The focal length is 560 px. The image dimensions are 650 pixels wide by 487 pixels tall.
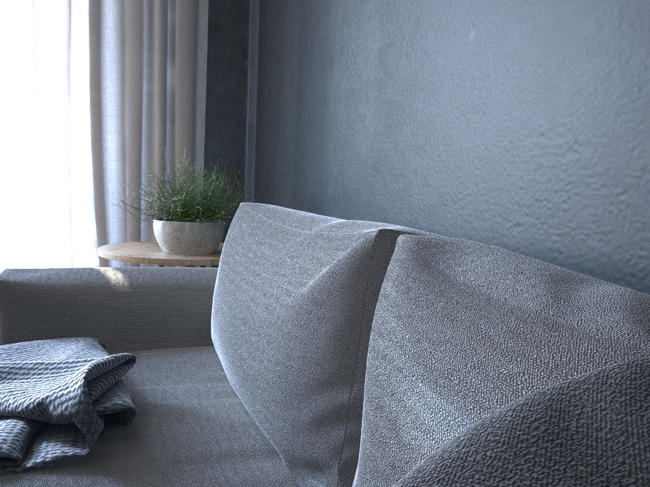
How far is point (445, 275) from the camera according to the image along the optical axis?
558mm

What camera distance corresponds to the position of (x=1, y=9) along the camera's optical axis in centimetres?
225

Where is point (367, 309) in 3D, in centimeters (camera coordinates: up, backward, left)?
(-7, -71, -5)

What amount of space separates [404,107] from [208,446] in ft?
2.68

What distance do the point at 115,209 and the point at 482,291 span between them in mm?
2296

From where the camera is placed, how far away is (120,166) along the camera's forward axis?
99.2 inches

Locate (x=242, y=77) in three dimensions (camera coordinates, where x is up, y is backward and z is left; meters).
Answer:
(0.88, -2.82, 0.41)

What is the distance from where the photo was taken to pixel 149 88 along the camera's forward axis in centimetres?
251

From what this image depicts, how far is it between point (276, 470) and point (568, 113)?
2.21 ft

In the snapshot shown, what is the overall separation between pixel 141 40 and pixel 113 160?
21.1 inches

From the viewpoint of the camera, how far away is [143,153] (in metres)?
2.53

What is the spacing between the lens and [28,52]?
2346 millimetres

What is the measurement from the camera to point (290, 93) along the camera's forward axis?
2126 mm

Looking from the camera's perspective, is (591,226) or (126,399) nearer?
(591,226)

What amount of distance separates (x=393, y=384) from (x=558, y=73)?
585 millimetres

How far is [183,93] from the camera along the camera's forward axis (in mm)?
2528

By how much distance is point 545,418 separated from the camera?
276mm

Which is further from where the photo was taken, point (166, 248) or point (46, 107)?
point (46, 107)

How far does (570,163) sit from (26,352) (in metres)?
1.17

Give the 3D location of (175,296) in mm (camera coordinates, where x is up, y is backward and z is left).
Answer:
(-116, -1486, 395)

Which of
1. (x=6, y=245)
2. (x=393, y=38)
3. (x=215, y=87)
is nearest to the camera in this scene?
(x=393, y=38)

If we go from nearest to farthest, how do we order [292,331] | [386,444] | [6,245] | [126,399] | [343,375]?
[386,444] → [343,375] → [292,331] → [126,399] → [6,245]

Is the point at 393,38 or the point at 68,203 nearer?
the point at 393,38
